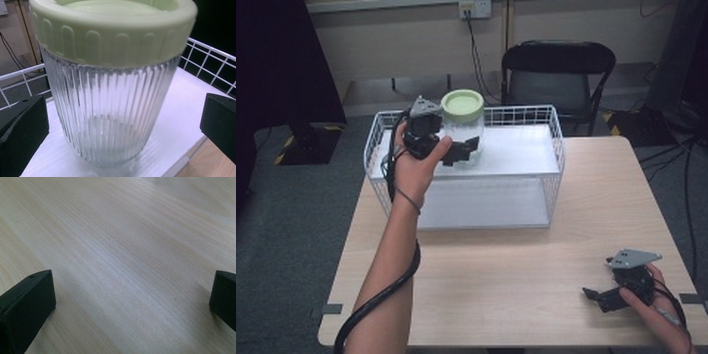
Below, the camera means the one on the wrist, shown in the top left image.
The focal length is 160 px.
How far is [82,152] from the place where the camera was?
0.119 meters

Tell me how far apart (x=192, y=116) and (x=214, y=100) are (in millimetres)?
137

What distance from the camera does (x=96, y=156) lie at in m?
0.117

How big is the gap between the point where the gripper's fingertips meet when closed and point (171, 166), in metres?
0.095

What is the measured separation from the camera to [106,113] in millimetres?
87

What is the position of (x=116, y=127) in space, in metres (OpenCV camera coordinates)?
(-0.001, 0.024, 0.096)

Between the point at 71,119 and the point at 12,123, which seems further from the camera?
the point at 71,119

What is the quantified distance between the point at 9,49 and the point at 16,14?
283 mm

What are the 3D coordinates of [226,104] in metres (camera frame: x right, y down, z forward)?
(0.050, 0.007, 0.077)

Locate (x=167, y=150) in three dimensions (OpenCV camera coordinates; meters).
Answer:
(0.051, 0.064, 0.170)

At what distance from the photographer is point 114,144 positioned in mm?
107

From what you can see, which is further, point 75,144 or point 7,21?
point 7,21

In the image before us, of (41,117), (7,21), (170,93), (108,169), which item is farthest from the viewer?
(7,21)

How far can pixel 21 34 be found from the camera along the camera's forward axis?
1.271m

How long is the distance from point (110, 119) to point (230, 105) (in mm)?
59

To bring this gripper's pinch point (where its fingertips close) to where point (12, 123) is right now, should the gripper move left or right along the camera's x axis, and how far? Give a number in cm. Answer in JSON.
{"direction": "left", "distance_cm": 4.4}

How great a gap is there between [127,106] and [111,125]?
0.059 ft

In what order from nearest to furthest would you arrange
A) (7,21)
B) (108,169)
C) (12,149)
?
1. (12,149)
2. (108,169)
3. (7,21)

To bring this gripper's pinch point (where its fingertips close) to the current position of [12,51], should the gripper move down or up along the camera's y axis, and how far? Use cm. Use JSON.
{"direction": "up", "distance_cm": 32.2}

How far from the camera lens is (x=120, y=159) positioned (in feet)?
0.407

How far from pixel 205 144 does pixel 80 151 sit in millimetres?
393

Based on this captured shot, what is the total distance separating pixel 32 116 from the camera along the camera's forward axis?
0.235 feet

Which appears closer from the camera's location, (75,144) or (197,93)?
(75,144)

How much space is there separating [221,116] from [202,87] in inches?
7.68

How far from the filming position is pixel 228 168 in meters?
0.371

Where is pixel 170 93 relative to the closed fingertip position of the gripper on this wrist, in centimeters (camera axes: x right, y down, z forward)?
(7.3, 0.0, 12.4)

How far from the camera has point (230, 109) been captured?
0.075 meters
